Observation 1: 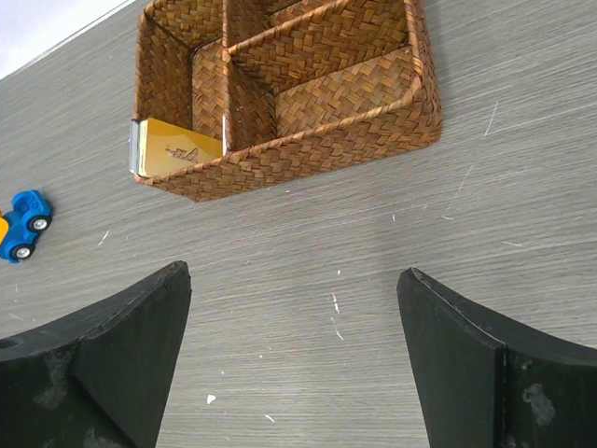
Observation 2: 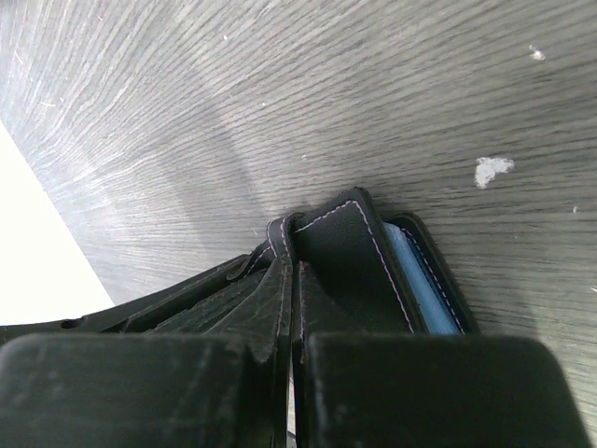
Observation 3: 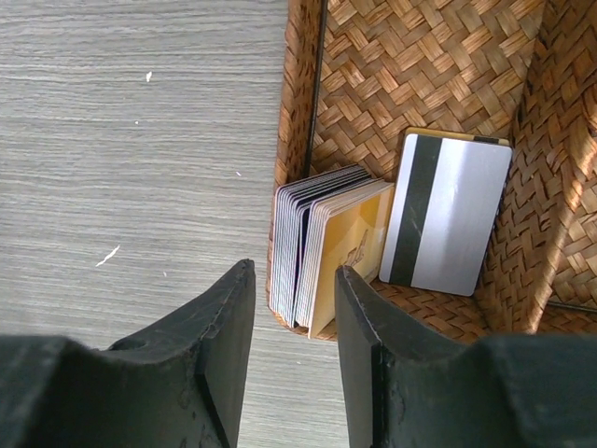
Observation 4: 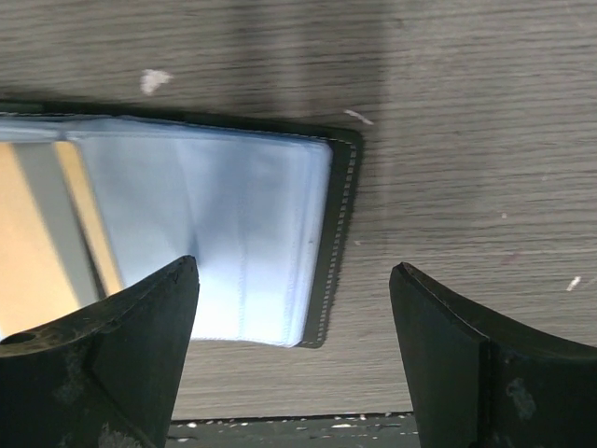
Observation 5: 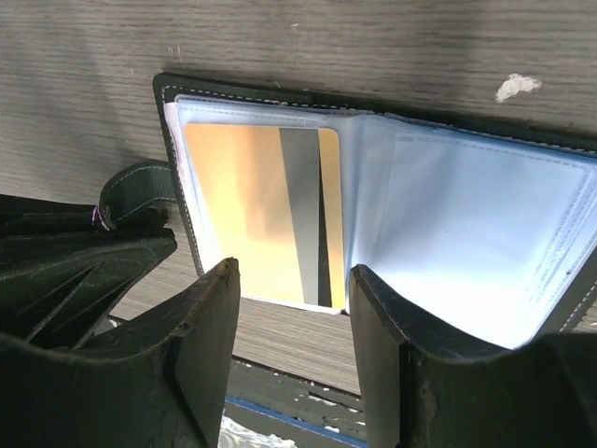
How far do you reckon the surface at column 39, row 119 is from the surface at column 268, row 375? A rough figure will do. about 20 cm
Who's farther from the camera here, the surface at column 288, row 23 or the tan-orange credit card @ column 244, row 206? the tan-orange credit card @ column 244, row 206
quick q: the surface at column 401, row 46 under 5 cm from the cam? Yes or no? no
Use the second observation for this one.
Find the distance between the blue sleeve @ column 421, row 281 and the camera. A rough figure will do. about 12 cm
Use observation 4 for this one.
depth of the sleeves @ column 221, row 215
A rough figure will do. about 14 cm
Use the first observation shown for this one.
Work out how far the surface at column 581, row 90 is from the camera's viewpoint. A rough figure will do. about 28 cm
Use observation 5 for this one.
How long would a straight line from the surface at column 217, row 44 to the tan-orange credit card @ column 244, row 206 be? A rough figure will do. about 6 cm
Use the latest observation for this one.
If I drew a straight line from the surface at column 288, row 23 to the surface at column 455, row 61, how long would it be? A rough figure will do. about 5 cm
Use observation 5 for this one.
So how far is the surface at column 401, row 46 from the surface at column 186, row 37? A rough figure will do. about 7 cm
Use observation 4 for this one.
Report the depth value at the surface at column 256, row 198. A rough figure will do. about 14 cm
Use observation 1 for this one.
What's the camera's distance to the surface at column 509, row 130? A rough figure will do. about 29 cm
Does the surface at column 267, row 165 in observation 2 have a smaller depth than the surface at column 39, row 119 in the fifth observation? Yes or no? yes
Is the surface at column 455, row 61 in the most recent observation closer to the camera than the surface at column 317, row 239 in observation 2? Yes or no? yes
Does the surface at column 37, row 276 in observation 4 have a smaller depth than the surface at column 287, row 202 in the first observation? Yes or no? yes
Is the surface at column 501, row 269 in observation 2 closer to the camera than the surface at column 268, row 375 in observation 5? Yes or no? yes
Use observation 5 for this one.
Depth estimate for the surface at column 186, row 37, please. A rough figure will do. about 13 cm
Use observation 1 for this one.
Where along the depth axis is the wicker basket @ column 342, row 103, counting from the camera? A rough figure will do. about 36 cm
